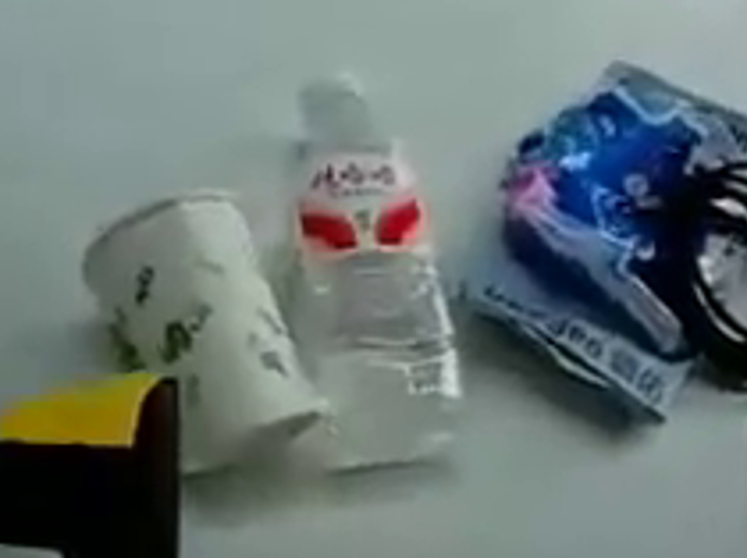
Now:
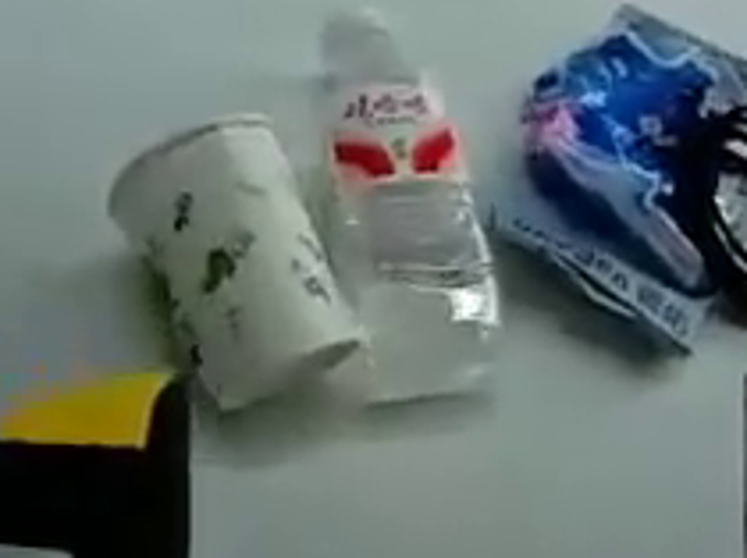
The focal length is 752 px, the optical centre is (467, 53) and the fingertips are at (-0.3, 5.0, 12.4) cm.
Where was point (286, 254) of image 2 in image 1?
[244, 328]
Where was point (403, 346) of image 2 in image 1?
[366, 415]
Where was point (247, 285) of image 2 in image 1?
[204, 358]
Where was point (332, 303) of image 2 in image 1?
[289, 377]
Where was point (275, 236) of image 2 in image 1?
[233, 310]
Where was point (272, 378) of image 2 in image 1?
[231, 447]
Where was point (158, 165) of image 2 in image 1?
[123, 237]
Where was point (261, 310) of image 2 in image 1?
[218, 383]
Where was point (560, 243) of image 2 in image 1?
[533, 312]
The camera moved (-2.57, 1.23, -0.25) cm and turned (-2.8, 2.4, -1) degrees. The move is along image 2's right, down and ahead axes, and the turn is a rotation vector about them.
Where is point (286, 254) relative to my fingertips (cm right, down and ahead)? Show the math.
Match in image 1: (244, 328)
Lens distortion: too large to triangulate
Estimated depth ≈ 22.2 cm
Right of the camera ≈ -5.6 cm
Down from the camera ≈ 6.2 cm
Offset = (right, down, depth) - fingertips = (-5.6, 6.2, 22.2) - (-0.3, 5.0, 12.4) = (-5.3, 1.2, 9.8) cm
Would the fingertips close on that exact spot? no
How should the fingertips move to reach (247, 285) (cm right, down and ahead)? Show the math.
Match in image 1: (204, 358)
Lens distortion: too large to triangulate
Estimated depth ≈ 21.3 cm
Right of the camera ≈ -6.7 cm
Down from the camera ≈ 7.0 cm
Offset = (right, down, depth) - fingertips = (-6.7, 7.0, 21.3) - (-0.3, 5.0, 12.4) = (-6.4, 2.0, 8.9) cm
Would the fingertips close on that exact spot? no
